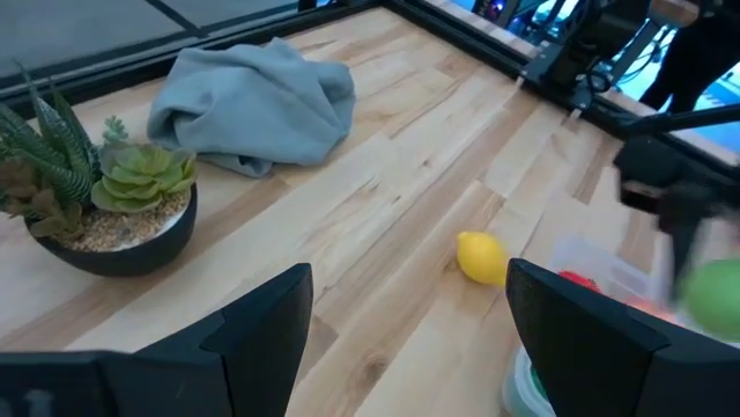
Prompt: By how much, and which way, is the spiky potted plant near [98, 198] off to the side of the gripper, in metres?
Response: Left 0.189 metres.

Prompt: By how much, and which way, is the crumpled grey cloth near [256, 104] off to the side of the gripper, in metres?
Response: Left 0.127 metres.

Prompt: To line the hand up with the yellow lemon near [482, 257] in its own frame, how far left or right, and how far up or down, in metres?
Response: Right 0.088 metres, then down 0.099 metres.

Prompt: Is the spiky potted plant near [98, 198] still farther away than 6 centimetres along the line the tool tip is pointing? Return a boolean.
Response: True

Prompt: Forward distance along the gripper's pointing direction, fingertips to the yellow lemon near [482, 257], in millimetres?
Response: 209 millimetres.

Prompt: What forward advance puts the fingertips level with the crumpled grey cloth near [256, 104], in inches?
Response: 11.2 inches.

